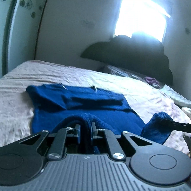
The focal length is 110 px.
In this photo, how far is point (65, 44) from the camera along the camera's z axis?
1.52m

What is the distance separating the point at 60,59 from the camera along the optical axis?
161.5 cm

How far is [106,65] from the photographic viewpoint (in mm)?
1611

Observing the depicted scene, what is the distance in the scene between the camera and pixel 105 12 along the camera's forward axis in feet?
4.52

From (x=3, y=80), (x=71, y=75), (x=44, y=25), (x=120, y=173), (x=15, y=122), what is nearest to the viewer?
(x=120, y=173)

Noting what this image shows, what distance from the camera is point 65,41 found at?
1500mm

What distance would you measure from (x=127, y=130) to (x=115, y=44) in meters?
1.59

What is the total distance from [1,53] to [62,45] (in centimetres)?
100.3

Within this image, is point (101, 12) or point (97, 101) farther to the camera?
point (101, 12)

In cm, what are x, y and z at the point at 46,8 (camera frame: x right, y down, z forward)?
(-72.1, -135.8, 115.8)

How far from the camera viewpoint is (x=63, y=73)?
685mm

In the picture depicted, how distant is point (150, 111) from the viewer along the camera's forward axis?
0.55 metres

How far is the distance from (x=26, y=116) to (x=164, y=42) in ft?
8.15

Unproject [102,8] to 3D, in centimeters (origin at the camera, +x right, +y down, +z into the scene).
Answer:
(14.3, -138.8, 133.1)

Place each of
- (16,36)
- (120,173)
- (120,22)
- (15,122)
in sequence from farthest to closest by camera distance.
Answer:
1. (120,22)
2. (16,36)
3. (15,122)
4. (120,173)

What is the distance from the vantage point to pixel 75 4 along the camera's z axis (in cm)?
123.6

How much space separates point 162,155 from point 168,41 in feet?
8.37

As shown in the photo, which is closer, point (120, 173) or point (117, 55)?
point (120, 173)

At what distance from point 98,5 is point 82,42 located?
70.6cm

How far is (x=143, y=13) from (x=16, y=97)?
2266mm

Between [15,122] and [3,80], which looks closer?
[15,122]

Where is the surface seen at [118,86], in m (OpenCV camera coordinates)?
(0.160, -0.065, 0.764)

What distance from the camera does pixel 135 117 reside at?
1.498 ft
